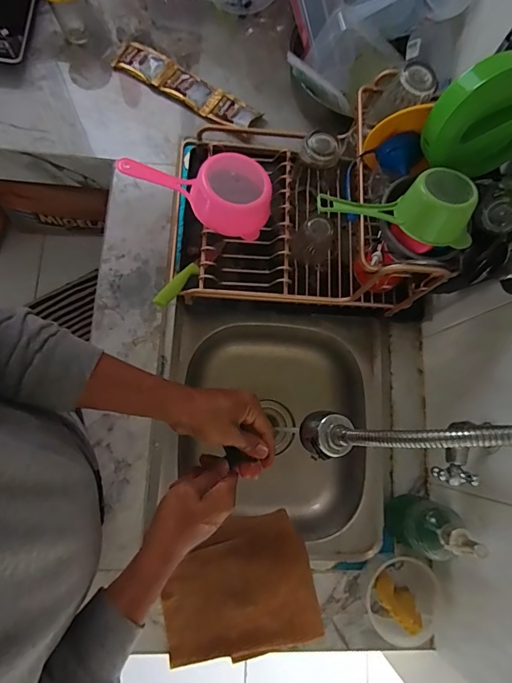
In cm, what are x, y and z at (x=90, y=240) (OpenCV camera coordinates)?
(-60.7, -37.1, 149.9)

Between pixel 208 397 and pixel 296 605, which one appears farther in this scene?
pixel 296 605

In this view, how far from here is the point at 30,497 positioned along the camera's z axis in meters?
0.320

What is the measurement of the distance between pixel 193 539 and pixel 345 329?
42.9 cm

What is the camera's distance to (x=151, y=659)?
1.275 meters

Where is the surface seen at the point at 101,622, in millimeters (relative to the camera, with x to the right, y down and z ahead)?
(-155, 281, 408)

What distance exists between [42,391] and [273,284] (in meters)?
0.346

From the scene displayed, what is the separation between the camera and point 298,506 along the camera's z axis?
0.743 metres

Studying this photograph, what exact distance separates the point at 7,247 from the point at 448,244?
1.459m

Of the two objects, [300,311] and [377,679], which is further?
[377,679]

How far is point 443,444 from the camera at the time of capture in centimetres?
32.1

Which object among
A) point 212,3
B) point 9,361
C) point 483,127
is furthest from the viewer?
point 212,3

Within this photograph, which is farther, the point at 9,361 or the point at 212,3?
the point at 212,3

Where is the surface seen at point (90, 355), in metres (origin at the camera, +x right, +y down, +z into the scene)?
(-0.177, 0.015, 0.437)

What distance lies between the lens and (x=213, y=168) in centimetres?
61.1

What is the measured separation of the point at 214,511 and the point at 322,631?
0.303m

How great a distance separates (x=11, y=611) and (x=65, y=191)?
3.832ft

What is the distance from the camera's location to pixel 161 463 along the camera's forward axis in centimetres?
64.3

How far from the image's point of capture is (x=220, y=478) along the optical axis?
0.497 metres

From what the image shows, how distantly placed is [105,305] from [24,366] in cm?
30.1

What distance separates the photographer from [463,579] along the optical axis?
1.900 ft

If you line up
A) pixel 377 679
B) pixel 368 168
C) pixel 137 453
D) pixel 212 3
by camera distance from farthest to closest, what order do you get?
pixel 377 679, pixel 212 3, pixel 137 453, pixel 368 168

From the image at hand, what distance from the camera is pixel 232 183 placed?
62.7cm
